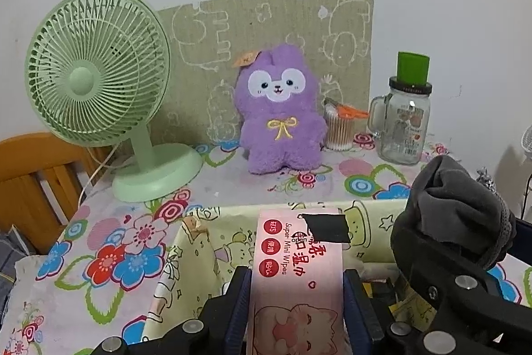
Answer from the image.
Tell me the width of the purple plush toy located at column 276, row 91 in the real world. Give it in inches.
roughly 4.7 in
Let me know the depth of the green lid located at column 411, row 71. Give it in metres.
It's 0.359 m away.
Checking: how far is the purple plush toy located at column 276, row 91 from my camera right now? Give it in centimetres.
Close to 39.9 cm.
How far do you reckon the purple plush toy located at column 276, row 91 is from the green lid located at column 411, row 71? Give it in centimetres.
Estimated: 21.0 cm.
